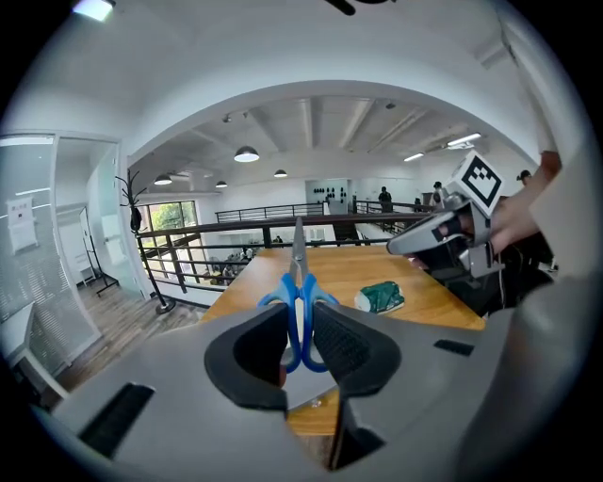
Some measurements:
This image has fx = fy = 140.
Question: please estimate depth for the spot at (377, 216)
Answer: 3.6 feet

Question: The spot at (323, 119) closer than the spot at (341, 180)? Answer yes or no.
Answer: yes

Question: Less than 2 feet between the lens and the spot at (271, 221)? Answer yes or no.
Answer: no

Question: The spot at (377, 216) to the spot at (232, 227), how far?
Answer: 4.2 feet

